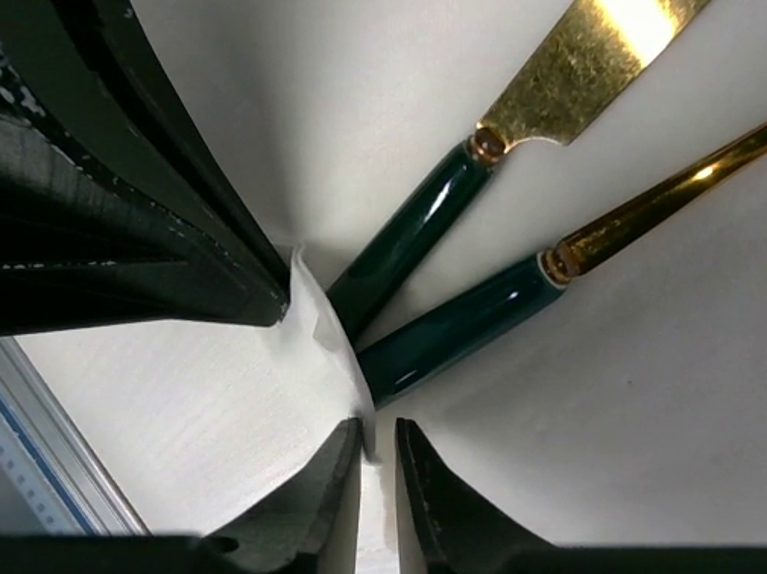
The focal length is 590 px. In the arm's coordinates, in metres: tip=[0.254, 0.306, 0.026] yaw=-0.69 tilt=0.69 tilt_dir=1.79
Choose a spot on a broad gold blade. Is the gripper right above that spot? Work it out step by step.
Broad gold blade: pixel (593, 55)
Where the gripper would land: (406, 409)
Offset right in the picture ≈ 0.037 m
Offset up in the picture ≈ 0.085 m
Picture right, in the arm's axes = (cos(yaw), sin(yaw)) = (cos(-0.69), sin(-0.69)) = (0.771, -0.637)
Picture up, in the arm's axes = (-sin(yaw), cos(yaw)) = (0.637, 0.771)
Move = offset right × picture right + offset up × picture up = 0.037 × (0.771, -0.637) + 0.085 × (0.637, 0.771) = (0.083, 0.042) m
New position = tip + move = (0.254, 0.306) + (0.083, 0.042) = (0.337, 0.348) m
Length of the move = √(0.083² + 0.042²) = 0.093 m
Lined up (within 0.02 m)? 0.093 ≥ 0.02, so no
